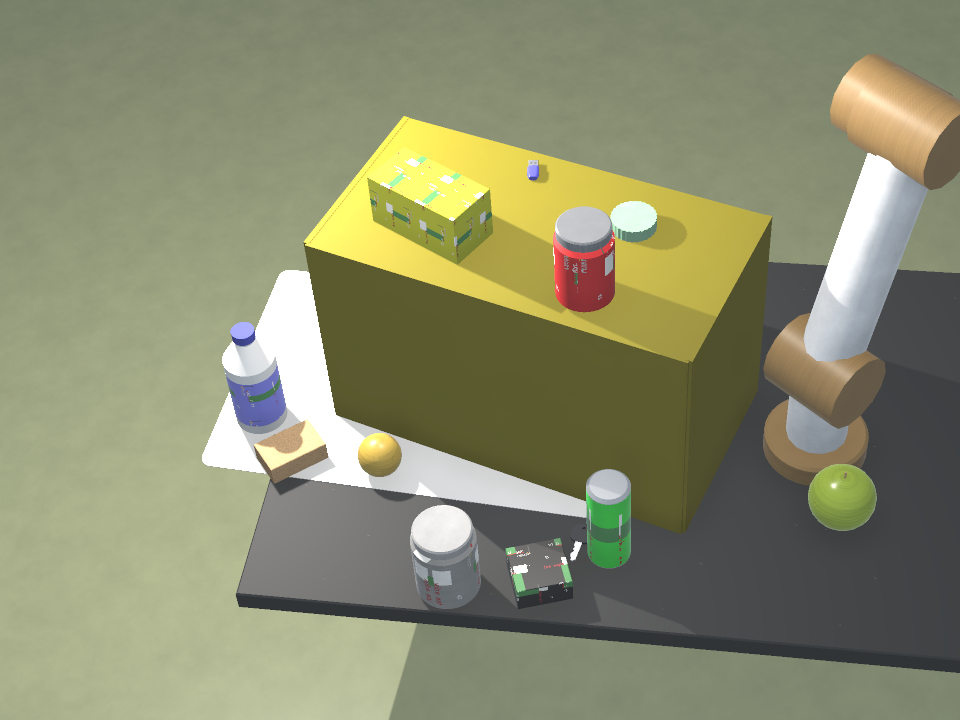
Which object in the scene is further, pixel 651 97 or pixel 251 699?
pixel 651 97

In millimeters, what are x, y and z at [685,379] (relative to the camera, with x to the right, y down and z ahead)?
(229, 22, 1915)

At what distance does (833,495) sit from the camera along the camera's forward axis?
2.06 m

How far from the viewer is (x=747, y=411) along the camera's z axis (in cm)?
225.2

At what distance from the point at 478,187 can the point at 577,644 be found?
1071 millimetres

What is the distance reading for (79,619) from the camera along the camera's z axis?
2.92 meters

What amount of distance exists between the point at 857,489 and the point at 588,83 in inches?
76.45

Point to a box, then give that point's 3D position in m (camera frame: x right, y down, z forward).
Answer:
(539, 573), at (0.071, 0.255, 2.051)

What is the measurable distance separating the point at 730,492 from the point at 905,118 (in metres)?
0.54

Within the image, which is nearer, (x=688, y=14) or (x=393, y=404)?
(x=393, y=404)

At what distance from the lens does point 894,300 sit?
237.3 cm

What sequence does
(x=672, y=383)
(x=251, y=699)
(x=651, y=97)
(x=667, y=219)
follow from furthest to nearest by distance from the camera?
(x=651, y=97) → (x=251, y=699) → (x=667, y=219) → (x=672, y=383)

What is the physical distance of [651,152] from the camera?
3.66 metres

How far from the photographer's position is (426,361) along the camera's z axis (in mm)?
2114

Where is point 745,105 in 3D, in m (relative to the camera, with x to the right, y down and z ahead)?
(0.579, -0.555, 3.746)

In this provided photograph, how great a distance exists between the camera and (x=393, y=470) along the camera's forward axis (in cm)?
219.1

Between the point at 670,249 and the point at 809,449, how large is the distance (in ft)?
1.09

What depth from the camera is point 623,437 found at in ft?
6.69
